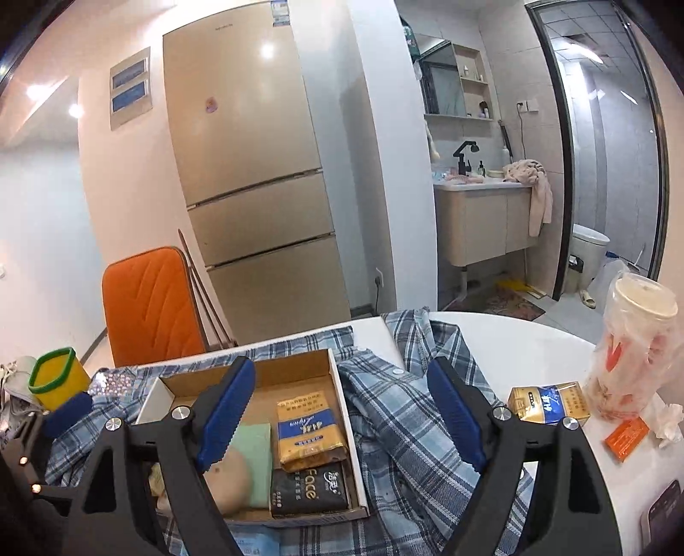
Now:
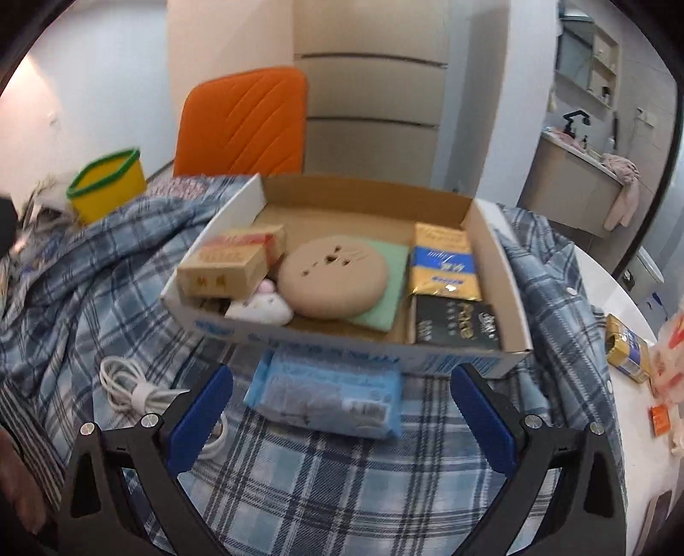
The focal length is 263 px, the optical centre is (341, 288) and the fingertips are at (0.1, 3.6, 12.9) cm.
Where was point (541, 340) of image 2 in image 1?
[402, 476]
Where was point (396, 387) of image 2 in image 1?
[265, 544]
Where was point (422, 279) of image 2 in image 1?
[287, 448]
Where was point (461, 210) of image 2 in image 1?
[322, 363]
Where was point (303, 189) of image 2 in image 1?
[199, 381]
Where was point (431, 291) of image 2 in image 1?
[296, 455]
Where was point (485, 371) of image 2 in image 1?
[342, 519]
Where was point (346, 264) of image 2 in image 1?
[217, 471]
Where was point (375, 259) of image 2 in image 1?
[236, 459]
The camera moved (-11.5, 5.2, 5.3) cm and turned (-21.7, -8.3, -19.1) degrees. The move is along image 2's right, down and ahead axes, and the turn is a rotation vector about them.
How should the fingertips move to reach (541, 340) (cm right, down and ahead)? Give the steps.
Match in image 1: (402, 476)
Lens distortion: too large to triangulate
Depth by eye ≈ 15.3 cm
Right of the camera ≈ 15.0 cm
Down from the camera ≈ 3.9 cm
Offset = (right, down, depth) − fingertips = (15.0, 3.9, 15.3) − (0.1, 3.6, 12.9) = (14.9, 0.3, 2.4) cm
Would closing now pinch that exact spot? no
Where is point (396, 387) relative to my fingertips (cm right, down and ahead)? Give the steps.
Match in image 1: (265, 544)
Lens distortion: too large to triangulate
Depth by eye ≈ 13.4 cm
Right of the camera ≈ 3.0 cm
Down from the camera ≈ 5.4 cm
Offset = (right, down, depth) − fingertips = (3.0, 5.4, 13.4) − (0.1, 3.6, 12.9) = (2.9, 1.8, 0.5) cm
Would closing now pinch that exact spot? maybe
